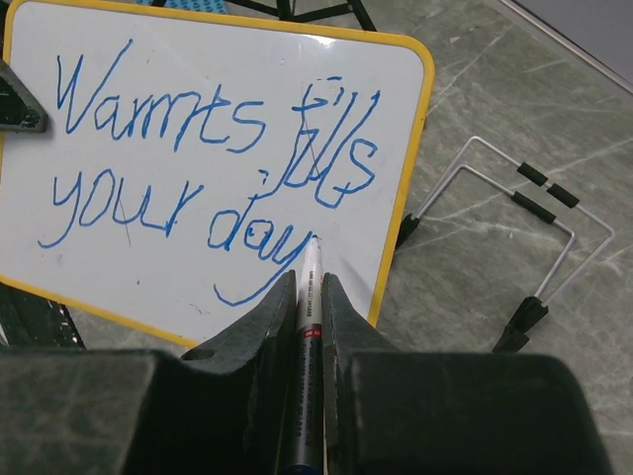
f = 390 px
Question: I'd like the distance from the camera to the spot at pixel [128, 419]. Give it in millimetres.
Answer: About 31mm.

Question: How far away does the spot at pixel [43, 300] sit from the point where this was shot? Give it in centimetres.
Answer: About 43.5cm.

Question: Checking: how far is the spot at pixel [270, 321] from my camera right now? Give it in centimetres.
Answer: About 9.8cm.

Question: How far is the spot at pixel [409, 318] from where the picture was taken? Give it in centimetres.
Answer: About 41.0cm.

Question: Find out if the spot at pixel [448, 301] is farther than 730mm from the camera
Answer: No.

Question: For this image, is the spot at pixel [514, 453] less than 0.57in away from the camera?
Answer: No.

